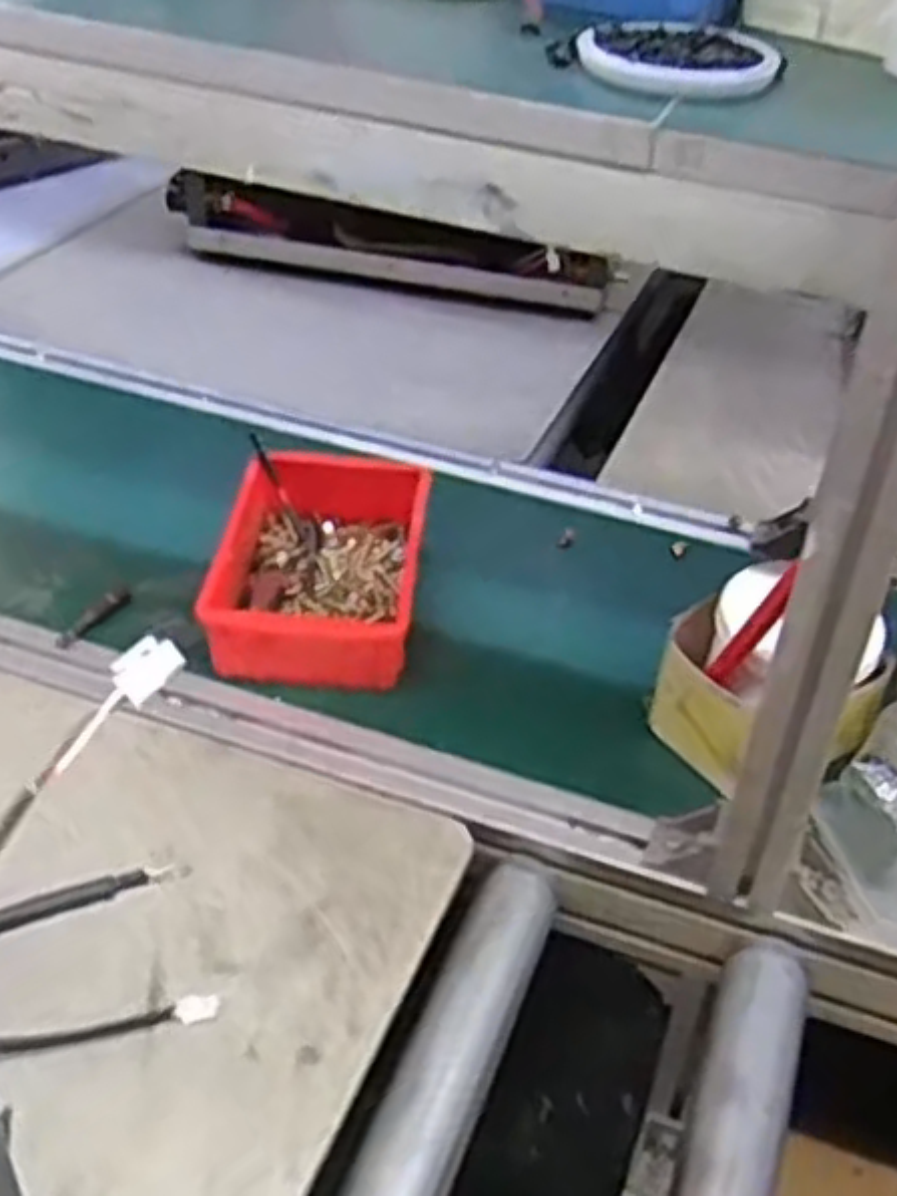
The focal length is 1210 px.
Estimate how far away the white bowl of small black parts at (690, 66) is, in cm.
54.6
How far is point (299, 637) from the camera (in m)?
0.819
